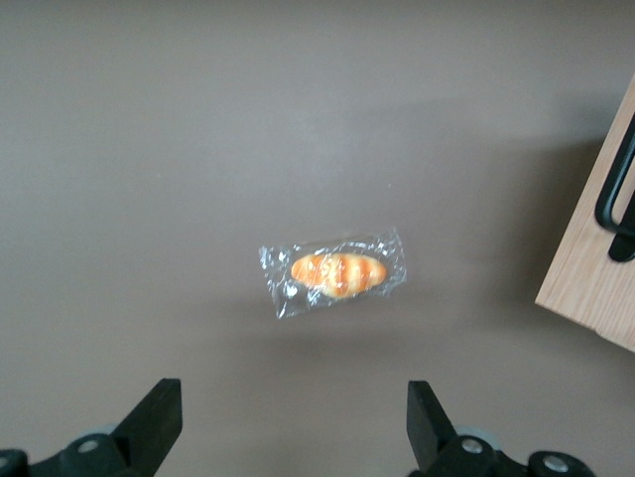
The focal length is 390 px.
depth of the small wrapped bread roll at pixel (338, 273)
[centimetres] Answer: Approximately 53 cm.
please estimate depth for the spot at (293, 366)
[centimetres] Answer: Approximately 56 cm.
How far do you reckon the spot at (192, 333) is from the small wrapped bread roll at pixel (338, 273) in centimetres? Answer: Approximately 23 cm.
Distance of the spot at (381, 207) from the lens in centimetres? Answer: Approximately 55 cm.
Measure how far the spot at (416, 422) and the spot at (366, 138) are from each other. [centimetres] Answer: Approximately 46 cm.
Tell me if the spot at (85, 40) is nearer to the camera than 27 cm. Answer: No.
How far from the camera would you say the spot at (192, 333) is in centimetres? Answer: Approximately 56 cm.
I'd like the distance from the camera to the spot at (416, 422). [centimetres] Answer: Approximately 13 cm.
